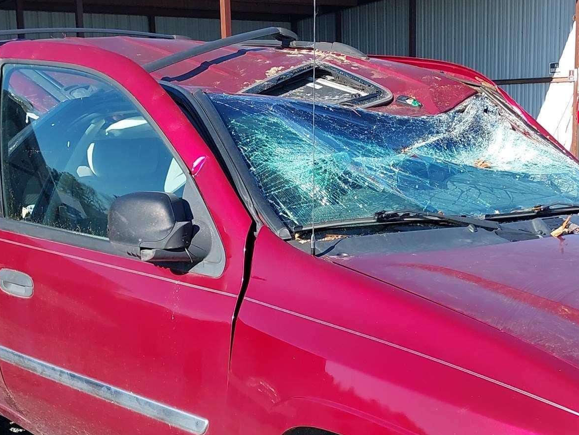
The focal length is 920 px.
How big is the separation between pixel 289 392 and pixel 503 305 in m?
0.56

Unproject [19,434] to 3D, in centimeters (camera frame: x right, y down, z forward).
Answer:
(-139, 111, 471)

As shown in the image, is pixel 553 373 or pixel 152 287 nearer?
pixel 553 373

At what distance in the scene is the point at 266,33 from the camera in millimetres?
3725

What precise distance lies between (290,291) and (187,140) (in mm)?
681

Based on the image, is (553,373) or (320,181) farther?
(320,181)

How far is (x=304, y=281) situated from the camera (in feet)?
7.68

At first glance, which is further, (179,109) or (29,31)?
(29,31)

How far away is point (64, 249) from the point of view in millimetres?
3079

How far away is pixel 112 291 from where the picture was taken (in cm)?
284

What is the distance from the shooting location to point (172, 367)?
264 cm

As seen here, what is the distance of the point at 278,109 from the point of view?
10.1 ft

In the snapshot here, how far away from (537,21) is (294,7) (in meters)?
8.44

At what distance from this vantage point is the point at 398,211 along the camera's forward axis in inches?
109

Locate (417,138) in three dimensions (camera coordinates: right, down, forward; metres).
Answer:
(0.44, -0.27, 3.21)

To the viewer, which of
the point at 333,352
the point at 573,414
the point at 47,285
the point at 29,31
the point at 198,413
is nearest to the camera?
the point at 573,414

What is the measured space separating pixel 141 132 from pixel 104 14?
2412cm

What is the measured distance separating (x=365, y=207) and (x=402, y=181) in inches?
10.5

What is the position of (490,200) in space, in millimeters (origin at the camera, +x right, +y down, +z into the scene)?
(656, -54, 3005)

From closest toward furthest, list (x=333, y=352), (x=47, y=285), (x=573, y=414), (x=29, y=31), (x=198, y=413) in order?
(x=573, y=414)
(x=333, y=352)
(x=198, y=413)
(x=47, y=285)
(x=29, y=31)

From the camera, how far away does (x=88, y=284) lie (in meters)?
2.94

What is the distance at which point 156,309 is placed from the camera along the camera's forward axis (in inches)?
106

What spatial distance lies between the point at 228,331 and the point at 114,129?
100cm
